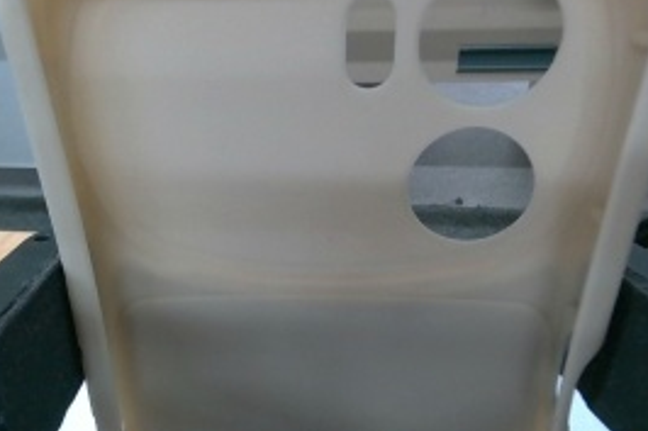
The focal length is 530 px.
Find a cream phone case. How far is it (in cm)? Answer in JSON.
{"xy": [339, 239], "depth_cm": 7.4}
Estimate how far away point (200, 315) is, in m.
0.079
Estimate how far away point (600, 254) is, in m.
0.068
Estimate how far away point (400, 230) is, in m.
0.073
